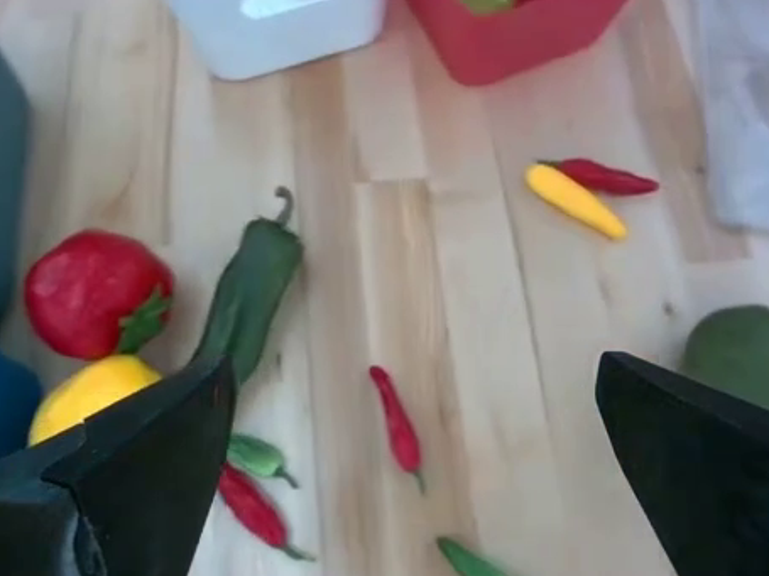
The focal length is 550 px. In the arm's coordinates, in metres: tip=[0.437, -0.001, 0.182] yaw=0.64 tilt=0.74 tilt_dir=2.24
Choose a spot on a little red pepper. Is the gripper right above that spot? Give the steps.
Little red pepper: at (398, 423)
Going straight down, the gripper lands at: (401, 459)
Offset right in the image ≈ -0.001 m
Offset up in the image ≈ 0.018 m
Image right, in the arm's axes = (cos(yaw), sin(yaw)) = (cos(0.64), sin(0.64)) = (0.802, 0.597)
Image up, in the arm's axes = (-sin(yaw), cos(yaw)) = (-0.597, 0.802)
Move = offset right × image right + offset up × image up = -0.001 × (0.802, 0.597) + 0.018 × (-0.597, 0.802) = (-0.012, 0.014) m
New position = tip + move = (0.437, -0.001) + (-0.012, 0.014) = (0.425, 0.013) m
Length of the move = √((-0.012)² + 0.014²) = 0.018 m
Lined up (within 0.02 m)? 0.018 < 0.02, so yes
